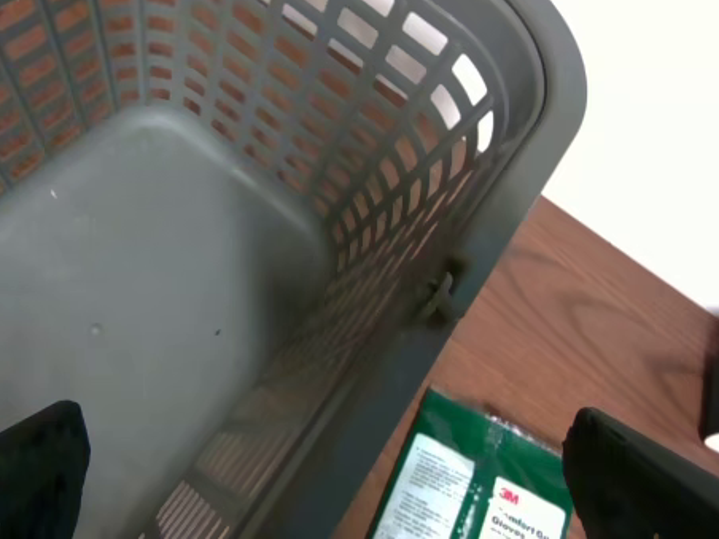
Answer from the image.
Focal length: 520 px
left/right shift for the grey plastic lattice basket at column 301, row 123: left: 0.8 inches
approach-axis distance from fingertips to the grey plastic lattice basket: 12.6 inches
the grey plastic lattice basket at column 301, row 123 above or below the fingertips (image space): above
